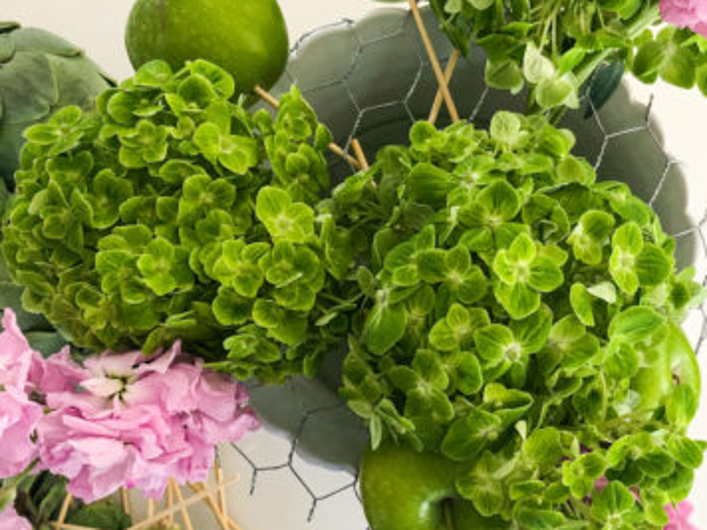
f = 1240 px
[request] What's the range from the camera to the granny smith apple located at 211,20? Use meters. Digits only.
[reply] 0.520
